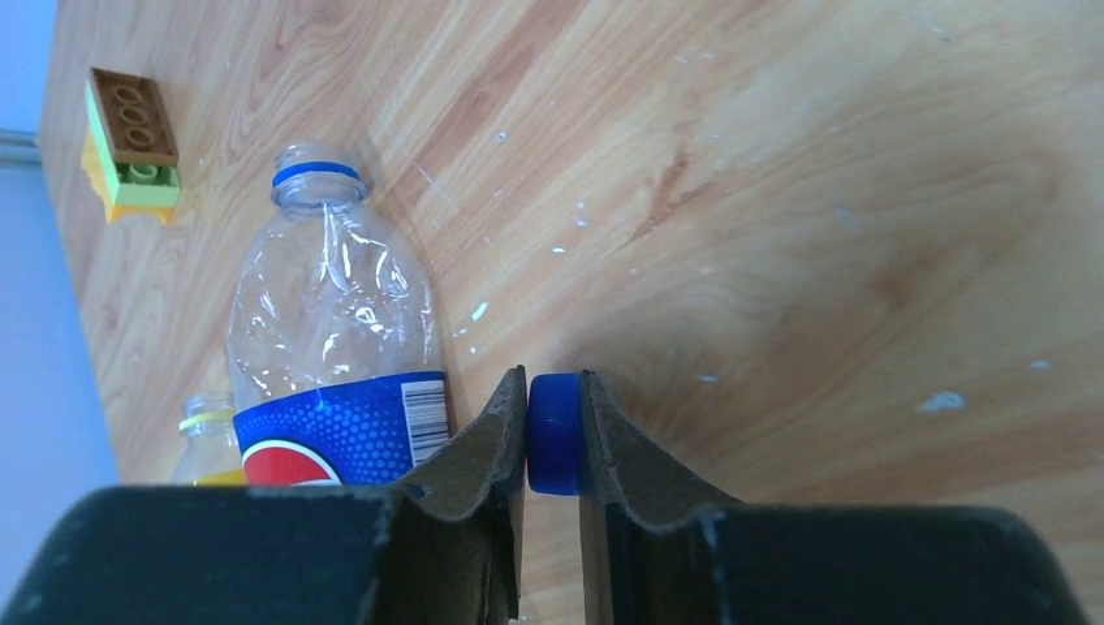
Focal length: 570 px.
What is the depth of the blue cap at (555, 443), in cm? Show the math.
Physical span: about 2.8 cm
Edges: (555, 374), (555, 494)
Span in pixels = 494 - 374 = 120 px
Depth = focal length * physical span / span in pixels = 570 * 2.8 / 120 = 13.3 cm
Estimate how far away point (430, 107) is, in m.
0.187
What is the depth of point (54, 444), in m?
0.516
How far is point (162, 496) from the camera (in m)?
0.034
